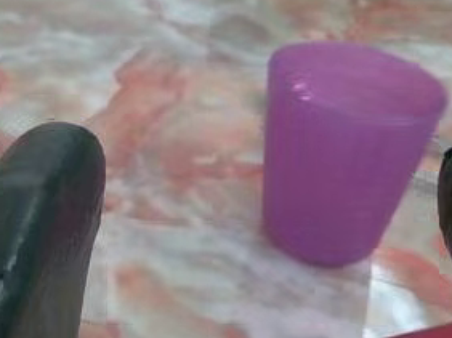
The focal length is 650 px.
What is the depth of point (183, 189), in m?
0.328
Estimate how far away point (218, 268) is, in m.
0.280
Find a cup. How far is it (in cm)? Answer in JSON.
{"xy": [353, 111], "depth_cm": 23.9}
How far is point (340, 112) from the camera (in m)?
0.239
